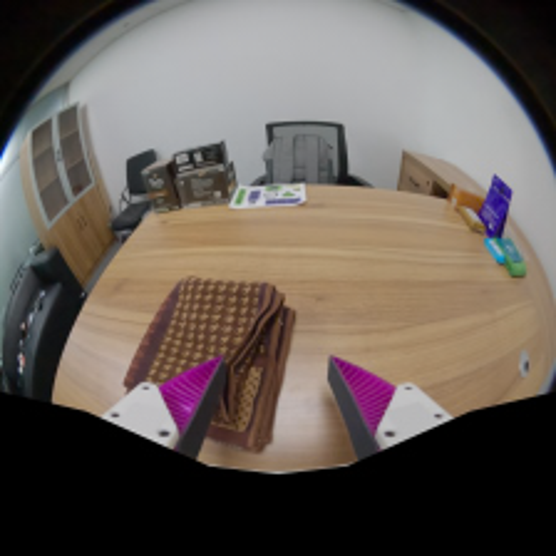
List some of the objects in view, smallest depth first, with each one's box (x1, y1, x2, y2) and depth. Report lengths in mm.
brown patterned cloth: [124, 278, 295, 452], 237 mm
dark cardboard box: [171, 141, 228, 174], 452 mm
dark cardboard box: [141, 161, 181, 211], 472 mm
dark cardboard box: [174, 164, 236, 208], 499 mm
white printed paper: [228, 184, 308, 208], 550 mm
gray backpack: [263, 134, 335, 184], 866 mm
wooden cabinet: [397, 151, 482, 199], 919 mm
black office chair: [251, 122, 372, 186], 930 mm
black office chair: [112, 149, 156, 241], 1383 mm

